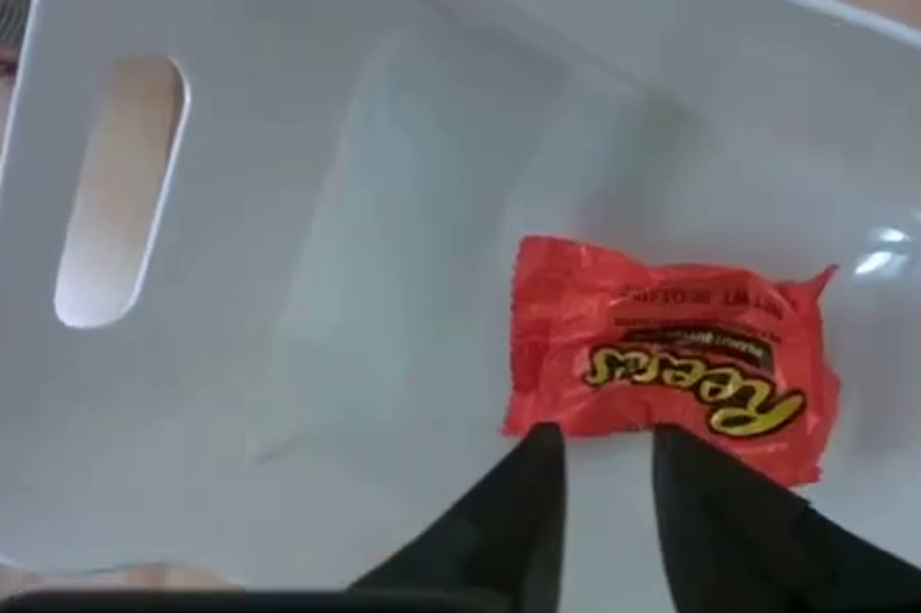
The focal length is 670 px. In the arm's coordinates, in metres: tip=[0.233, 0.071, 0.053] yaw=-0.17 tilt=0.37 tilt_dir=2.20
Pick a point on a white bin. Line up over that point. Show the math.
White bin: pixel (647, 104)
Spot straight below the gripper: (638, 412)
Gap right in the image ≈ -0.003 m
Gap up in the image ≈ 0.070 m
Image right, in the arm's axes = (cos(yaw), sin(yaw)) = (cos(-0.17), sin(-0.17)) = (0.986, -0.169)
Image up, in the arm's axes = (-sin(yaw), cos(yaw)) = (0.169, 0.986)
Move = gap right × image right + gap up × image up = -0.003 × (0.986, -0.169) + 0.070 × (0.169, 0.986) = (0.009, 0.070) m
New position = tip + move = (0.233, 0.071) + (0.009, 0.070) = (0.242, 0.141) m
Distance to move = √(0.009² + 0.070²) = 0.071 m
Lined up before moving (within 0.02 m)? 0.071 ≥ 0.02, so no
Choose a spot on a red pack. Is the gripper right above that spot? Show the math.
Red pack: pixel (682, 341)
Spot straight below the gripper: (638, 412)
Gap right in the image ≈ 0.008 m
Gap up in the image ≈ 0.016 m
Image right, in the arm's axes = (cos(yaw), sin(yaw)) = (cos(-0.17), sin(-0.17)) = (0.986, -0.169)
Image up, in the arm's axes = (-sin(yaw), cos(yaw)) = (0.169, 0.986)
Move = gap right × image right + gap up × image up = 0.008 × (0.986, -0.169) + 0.016 × (0.169, 0.986) = (0.011, 0.014) m
New position = tip + move = (0.233, 0.071) + (0.011, 0.014) = (0.244, 0.085) m
Distance to move = √(0.011² + 0.014²) = 0.018 m
Lined up (within 0.02 m)? 0.018 < 0.02, so yes
